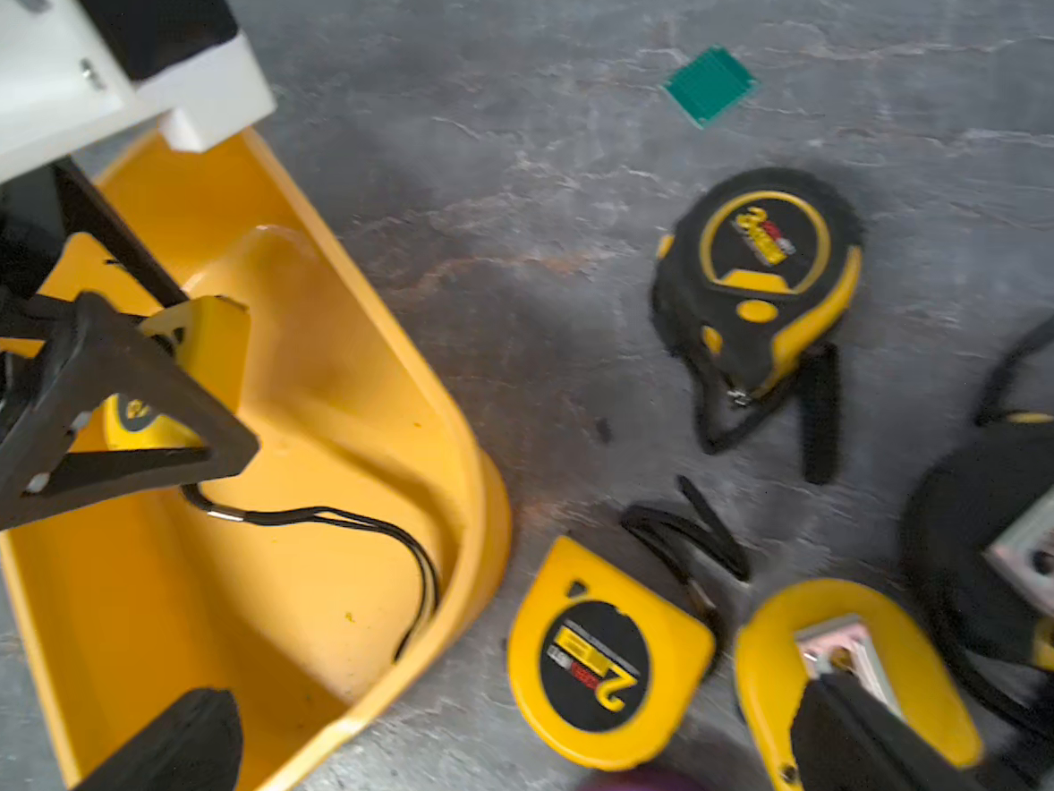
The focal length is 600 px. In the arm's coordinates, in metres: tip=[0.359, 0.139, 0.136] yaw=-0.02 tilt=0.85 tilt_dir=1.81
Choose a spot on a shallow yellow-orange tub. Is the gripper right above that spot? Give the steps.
Shallow yellow-orange tub: at (162, 599)
Going straight down, the gripper lands at: (608, 680)
Error right in the image ≈ -0.191 m
Error up in the image ≈ 0.022 m
Image right, in the arm's axes = (cos(yaw), sin(yaw)) = (cos(-0.02), sin(-0.02)) = (1.000, -0.020)
Image up, in the arm's axes = (-sin(yaw), cos(yaw)) = (0.020, 1.000)
Move = error right * image right + error up * image up = -0.191 * (1.000, -0.020) + 0.022 * (0.020, 1.000) = (-0.191, 0.026) m
Goal = tip + move = (0.359, 0.139) + (-0.191, 0.026) = (0.168, 0.165) m
Distance to move = sqrt((-0.191)^2 + 0.026^2) = 0.193 m
Lined up (within 0.02 m)? 0.193 >= 0.02, so no
